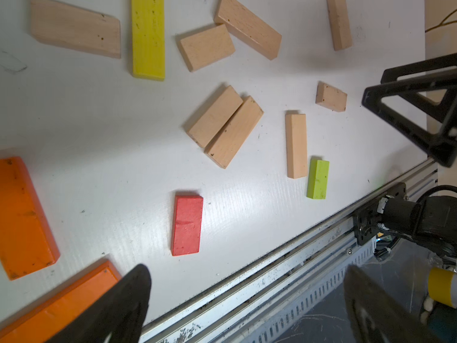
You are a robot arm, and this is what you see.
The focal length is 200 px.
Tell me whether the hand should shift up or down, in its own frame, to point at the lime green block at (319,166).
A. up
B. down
B. down

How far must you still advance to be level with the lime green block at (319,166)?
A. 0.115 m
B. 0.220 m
B. 0.220 m

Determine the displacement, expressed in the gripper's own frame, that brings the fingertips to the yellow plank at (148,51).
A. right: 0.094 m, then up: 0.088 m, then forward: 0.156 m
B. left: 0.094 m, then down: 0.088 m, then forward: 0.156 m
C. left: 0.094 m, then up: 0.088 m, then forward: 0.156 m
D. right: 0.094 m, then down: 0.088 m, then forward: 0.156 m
C. left: 0.094 m, then up: 0.088 m, then forward: 0.156 m

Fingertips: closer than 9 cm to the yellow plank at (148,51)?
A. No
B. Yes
A. No

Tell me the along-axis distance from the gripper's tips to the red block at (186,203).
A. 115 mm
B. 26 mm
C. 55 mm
A. 115 mm

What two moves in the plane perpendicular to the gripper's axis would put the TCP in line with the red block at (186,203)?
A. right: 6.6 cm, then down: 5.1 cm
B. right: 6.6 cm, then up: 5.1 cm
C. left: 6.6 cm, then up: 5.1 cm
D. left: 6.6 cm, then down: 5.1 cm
D. left: 6.6 cm, then down: 5.1 cm

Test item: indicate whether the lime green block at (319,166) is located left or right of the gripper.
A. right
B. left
A. right

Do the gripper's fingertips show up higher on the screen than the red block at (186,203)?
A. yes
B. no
B. no

